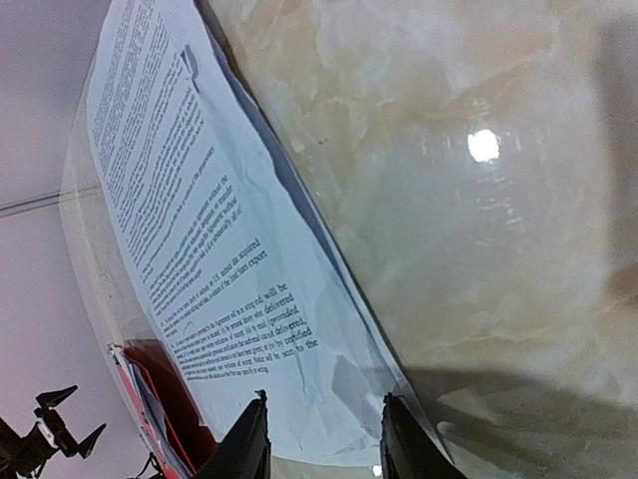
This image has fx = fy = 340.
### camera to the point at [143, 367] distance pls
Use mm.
The point at [143, 367] sits about 225 mm away.

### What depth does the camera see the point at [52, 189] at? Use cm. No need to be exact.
65 cm or so.

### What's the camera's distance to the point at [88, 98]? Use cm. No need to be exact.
The point at [88, 98] sits about 26 cm away.

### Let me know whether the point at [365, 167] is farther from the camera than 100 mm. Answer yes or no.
No.

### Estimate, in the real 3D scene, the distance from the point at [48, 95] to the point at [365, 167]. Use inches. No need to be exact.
Approximately 18 in.

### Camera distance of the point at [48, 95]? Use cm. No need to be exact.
Estimated at 30 cm.

